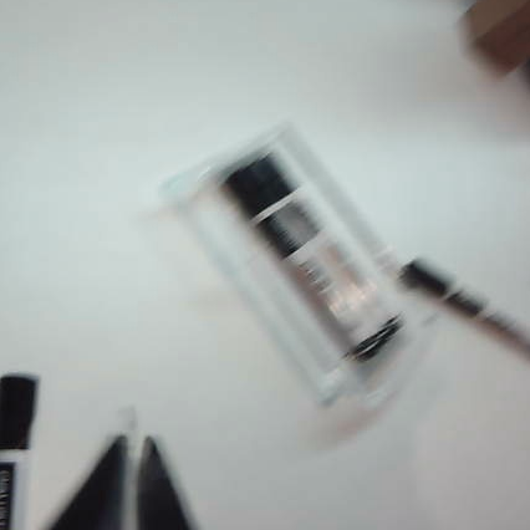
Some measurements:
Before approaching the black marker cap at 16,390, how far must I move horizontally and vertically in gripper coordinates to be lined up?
2.7 inches to the left, 4.1 inches down

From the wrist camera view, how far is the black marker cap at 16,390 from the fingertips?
6.8 inches

